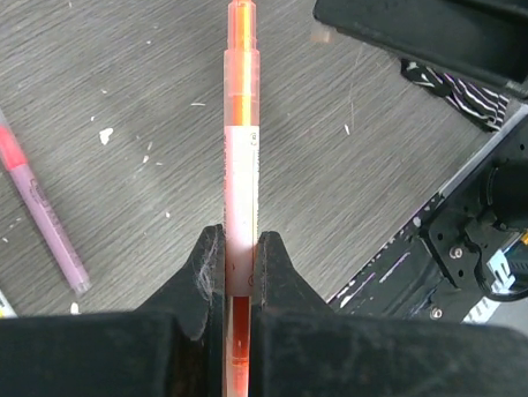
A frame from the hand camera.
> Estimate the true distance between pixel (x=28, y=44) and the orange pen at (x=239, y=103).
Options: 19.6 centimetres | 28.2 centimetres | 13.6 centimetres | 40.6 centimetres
19.6 centimetres
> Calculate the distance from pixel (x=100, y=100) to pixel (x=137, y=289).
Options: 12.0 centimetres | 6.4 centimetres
12.0 centimetres
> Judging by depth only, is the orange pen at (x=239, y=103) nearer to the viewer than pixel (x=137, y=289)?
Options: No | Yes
Yes
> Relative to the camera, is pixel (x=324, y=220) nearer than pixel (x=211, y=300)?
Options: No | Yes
No
